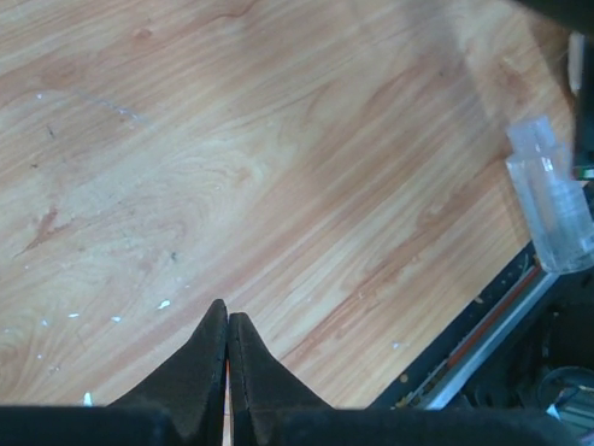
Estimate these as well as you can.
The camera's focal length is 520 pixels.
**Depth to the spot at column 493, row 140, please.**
Looks like 0.412 m.

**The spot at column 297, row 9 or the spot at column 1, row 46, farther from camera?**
The spot at column 297, row 9 lies farther out.

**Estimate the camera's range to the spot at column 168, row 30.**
Somewhere near 0.276 m.

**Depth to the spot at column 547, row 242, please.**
Roughly 0.409 m from the viewpoint.

